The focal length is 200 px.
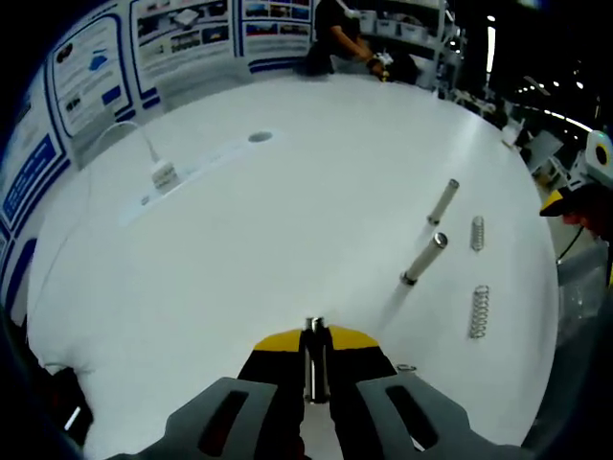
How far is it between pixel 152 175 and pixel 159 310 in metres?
0.169

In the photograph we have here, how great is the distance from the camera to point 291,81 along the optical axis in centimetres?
70.3

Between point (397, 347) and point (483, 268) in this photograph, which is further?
point (483, 268)

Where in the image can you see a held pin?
[313,362]

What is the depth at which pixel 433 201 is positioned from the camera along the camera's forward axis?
0.227 metres

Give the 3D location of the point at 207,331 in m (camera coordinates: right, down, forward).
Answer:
(-0.079, 0.074, 0.129)

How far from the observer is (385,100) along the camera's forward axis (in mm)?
563

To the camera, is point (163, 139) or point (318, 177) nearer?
point (318, 177)

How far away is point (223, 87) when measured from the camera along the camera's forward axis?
64.9cm

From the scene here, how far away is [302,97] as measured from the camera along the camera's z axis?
50.2 cm

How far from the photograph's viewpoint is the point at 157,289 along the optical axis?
0.144 meters

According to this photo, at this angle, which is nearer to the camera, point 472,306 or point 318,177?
point 472,306

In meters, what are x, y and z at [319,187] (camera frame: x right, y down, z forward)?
(0.011, -0.055, 0.232)

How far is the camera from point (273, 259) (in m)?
0.171

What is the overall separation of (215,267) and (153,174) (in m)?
0.159

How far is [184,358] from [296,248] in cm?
13.6

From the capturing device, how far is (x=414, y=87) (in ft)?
3.404

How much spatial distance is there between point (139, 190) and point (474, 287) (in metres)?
0.464
